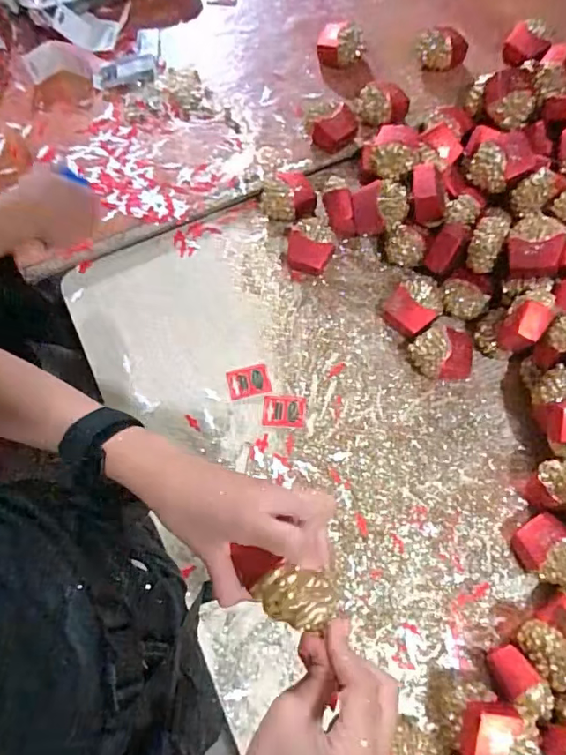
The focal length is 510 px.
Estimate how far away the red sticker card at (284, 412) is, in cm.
71.3
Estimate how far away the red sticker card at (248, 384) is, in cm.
72.9
